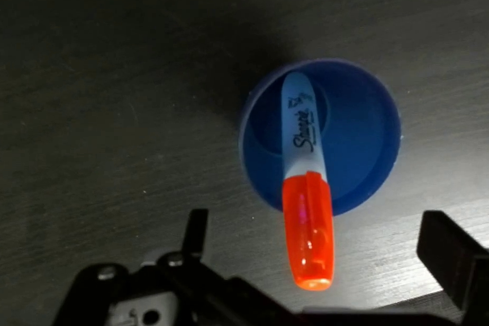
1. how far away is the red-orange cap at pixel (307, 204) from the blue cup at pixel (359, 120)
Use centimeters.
7.1cm
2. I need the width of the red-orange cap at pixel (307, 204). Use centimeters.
2.0cm
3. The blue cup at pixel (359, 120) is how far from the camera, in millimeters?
210mm
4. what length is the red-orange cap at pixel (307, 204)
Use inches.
2.0in
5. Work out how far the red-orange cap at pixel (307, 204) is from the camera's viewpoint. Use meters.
0.166m
